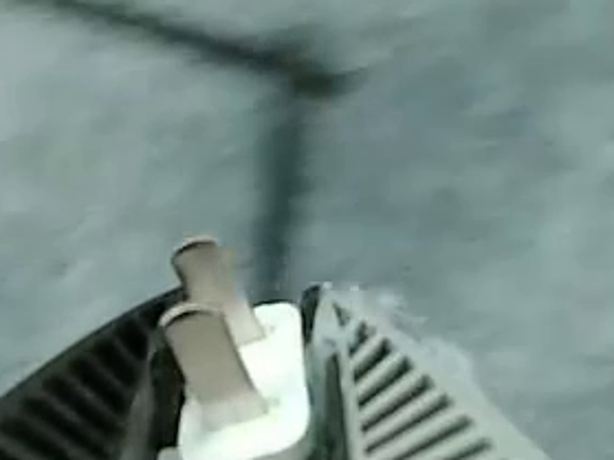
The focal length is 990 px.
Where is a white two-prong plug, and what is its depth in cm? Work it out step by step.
Location: (245, 423)
Edges: (178, 437), (314, 419)
Size in the image = √((314 - 178)² + (437 - 419)²) = 137 px
True size ≈ 1.7 cm
Depth = focal length × true size / size in the image = 990 × 1.7 / 137 = 12.3 cm
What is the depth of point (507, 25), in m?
0.224
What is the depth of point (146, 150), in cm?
23.5
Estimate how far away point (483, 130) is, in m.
0.226
